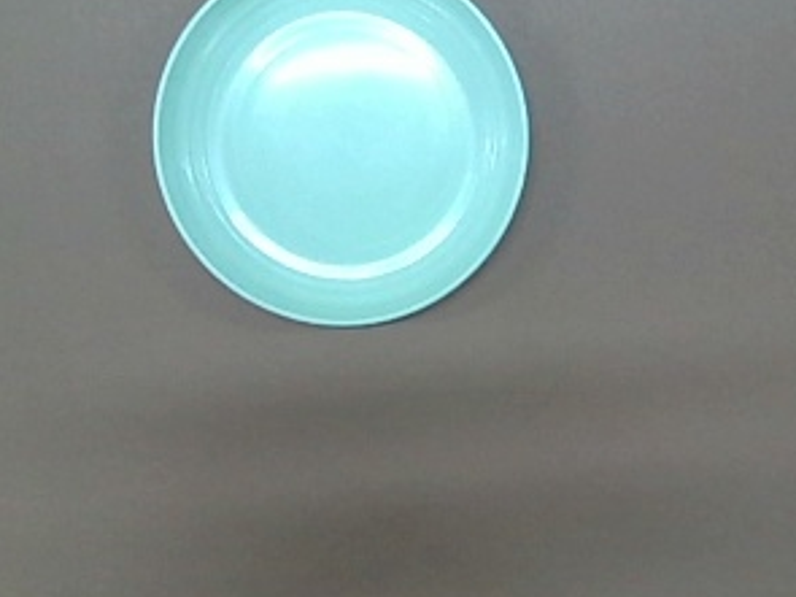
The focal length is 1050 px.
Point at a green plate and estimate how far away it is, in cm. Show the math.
Pixel: (338, 101)
Endpoints: (155, 137), (527, 137)
Span in the image = 527 − 155 = 372 px
Actual span ≈ 19.7 cm
Distance = focal length × actual span ÷ span in the image = 1050 × 19.7 ÷ 372 = 55.6 cm
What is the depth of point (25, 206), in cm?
58.1
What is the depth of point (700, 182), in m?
0.579
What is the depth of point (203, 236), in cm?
56.5
